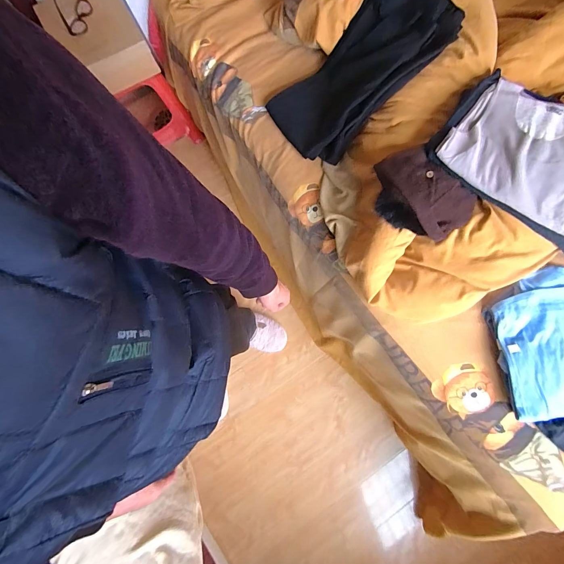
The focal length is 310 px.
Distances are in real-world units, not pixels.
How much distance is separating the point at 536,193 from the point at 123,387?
0.817m

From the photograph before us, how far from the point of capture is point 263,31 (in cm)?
92.0

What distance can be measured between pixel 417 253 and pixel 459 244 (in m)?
0.094

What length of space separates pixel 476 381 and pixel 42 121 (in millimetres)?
881

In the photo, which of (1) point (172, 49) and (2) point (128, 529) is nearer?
(2) point (128, 529)

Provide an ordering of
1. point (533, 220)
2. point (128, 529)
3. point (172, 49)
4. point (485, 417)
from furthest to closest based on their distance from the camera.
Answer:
point (172, 49) > point (128, 529) > point (485, 417) > point (533, 220)

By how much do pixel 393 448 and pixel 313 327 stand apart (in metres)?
0.549

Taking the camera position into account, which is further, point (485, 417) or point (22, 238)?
point (485, 417)

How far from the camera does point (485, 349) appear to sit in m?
0.736

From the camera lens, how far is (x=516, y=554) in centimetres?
112.5

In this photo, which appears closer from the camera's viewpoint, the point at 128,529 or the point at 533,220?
the point at 533,220

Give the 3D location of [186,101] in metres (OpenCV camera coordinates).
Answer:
(-0.369, -0.719, 1.220)

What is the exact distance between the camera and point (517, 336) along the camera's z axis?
710 mm

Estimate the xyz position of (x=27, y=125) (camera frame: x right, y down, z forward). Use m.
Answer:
(-0.098, -0.062, 0.126)

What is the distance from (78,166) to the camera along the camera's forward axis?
0.142m

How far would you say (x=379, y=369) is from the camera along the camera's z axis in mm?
938

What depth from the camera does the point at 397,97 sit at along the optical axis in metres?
0.757

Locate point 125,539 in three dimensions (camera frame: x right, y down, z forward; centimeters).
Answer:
(-34.9, 58.0, 78.4)

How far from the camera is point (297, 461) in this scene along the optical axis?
120.6cm

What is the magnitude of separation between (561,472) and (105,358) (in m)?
0.955

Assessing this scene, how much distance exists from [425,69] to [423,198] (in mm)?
363

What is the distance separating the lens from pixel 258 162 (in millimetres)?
931

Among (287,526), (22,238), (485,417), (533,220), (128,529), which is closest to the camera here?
(22,238)
